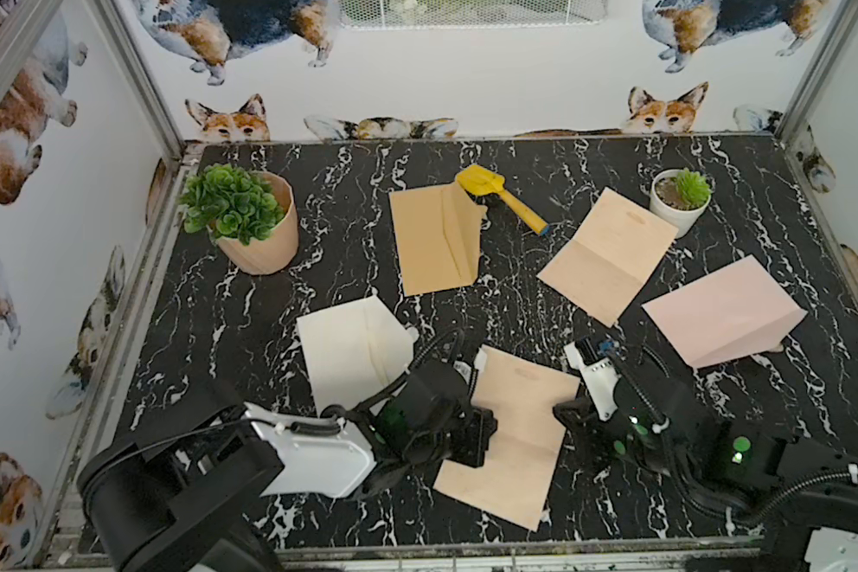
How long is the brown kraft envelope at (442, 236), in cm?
20.9
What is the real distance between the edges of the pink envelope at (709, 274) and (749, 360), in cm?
14.6
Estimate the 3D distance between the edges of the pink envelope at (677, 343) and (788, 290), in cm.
21.3
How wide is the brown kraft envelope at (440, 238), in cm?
14.9
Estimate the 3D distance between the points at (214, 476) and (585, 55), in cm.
90.5
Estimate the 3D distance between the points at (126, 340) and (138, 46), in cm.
48.6
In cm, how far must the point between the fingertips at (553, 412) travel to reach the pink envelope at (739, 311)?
38.6
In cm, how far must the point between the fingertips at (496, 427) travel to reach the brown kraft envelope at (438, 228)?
35.3
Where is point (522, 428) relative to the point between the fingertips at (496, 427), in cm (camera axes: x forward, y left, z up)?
0.6, -3.7, -0.3
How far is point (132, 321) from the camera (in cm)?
102.7
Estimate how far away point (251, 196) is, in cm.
94.0
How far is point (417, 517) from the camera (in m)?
0.814
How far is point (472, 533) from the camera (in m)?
0.803
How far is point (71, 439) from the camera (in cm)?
93.0
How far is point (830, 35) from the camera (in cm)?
109.8
